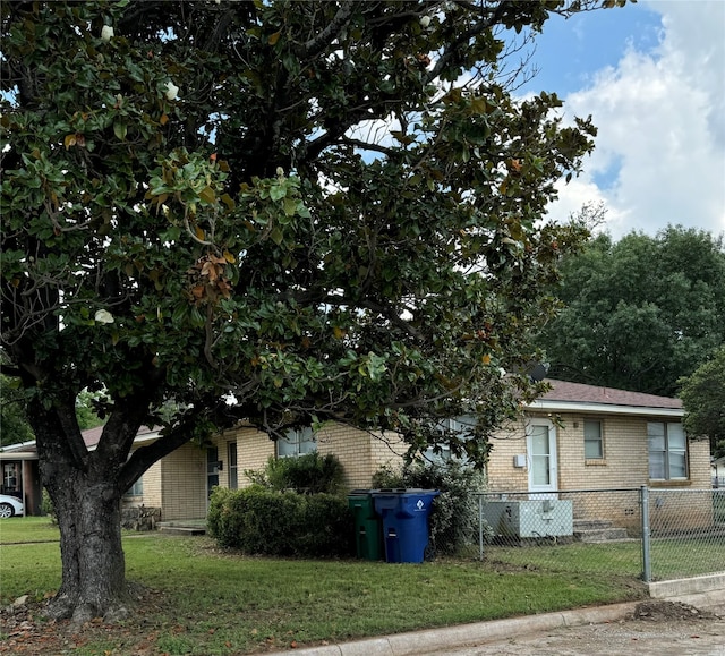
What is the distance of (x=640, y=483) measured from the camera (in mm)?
19500

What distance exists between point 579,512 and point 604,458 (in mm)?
1673

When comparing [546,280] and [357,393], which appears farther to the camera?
[546,280]

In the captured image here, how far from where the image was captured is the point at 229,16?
806cm

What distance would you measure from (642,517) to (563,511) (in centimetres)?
549

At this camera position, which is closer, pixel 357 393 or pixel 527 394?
pixel 357 393

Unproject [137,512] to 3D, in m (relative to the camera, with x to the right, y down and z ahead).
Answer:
(-6.65, 5.46, 24.03)

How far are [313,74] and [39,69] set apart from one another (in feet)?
7.83

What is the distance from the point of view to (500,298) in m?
10.2

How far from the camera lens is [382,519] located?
13.2 m

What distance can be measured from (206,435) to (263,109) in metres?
3.43

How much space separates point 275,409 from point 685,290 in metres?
28.8

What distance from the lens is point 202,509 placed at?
2488 centimetres

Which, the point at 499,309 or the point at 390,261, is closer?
the point at 390,261

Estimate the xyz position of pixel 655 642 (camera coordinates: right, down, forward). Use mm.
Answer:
(2934, 3155, 8141)

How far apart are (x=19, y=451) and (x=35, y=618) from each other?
27130 mm

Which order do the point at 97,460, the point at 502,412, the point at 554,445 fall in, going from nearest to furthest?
the point at 97,460
the point at 502,412
the point at 554,445

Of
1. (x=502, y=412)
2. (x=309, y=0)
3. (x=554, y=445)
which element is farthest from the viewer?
(x=554, y=445)

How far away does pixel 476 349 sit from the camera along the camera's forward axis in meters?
8.02

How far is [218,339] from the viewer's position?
6602 millimetres

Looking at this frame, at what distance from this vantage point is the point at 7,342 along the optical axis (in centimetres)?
745

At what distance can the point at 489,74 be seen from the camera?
891 centimetres

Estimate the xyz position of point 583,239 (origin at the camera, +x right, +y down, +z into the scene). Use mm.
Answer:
(2981, -1189, 10938)
